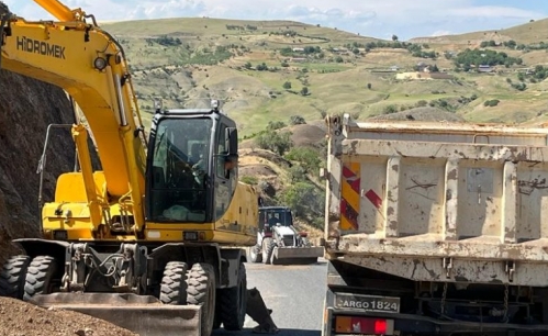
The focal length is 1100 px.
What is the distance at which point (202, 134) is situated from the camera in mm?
15307

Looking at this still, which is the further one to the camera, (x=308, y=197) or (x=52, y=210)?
(x=308, y=197)

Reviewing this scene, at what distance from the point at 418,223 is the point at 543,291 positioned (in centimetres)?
134

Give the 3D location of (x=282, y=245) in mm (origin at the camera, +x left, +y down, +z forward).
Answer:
(-299, 2634, 37371)

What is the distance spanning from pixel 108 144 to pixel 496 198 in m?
6.70

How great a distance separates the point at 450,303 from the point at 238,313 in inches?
277

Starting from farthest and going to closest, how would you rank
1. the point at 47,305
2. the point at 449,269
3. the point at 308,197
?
1. the point at 308,197
2. the point at 47,305
3. the point at 449,269

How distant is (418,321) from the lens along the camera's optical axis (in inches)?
381

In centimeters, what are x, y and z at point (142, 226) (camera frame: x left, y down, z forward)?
(183, 82, 1526)

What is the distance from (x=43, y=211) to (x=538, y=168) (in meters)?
8.35

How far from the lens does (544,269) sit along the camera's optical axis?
30.7ft

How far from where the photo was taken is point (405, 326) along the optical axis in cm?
966

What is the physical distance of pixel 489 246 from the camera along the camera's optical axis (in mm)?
9291

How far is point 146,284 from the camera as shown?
14785 mm

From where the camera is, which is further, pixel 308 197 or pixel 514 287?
pixel 308 197

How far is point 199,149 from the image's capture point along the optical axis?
15.3m

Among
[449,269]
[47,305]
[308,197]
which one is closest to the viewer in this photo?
[449,269]

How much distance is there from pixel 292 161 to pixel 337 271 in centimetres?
5445

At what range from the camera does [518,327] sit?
377 inches

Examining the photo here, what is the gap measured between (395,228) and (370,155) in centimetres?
67

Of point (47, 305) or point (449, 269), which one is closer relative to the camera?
point (449, 269)

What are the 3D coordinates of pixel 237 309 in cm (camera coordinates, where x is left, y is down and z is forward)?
(54, 211, 1645)

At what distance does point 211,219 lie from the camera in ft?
49.7
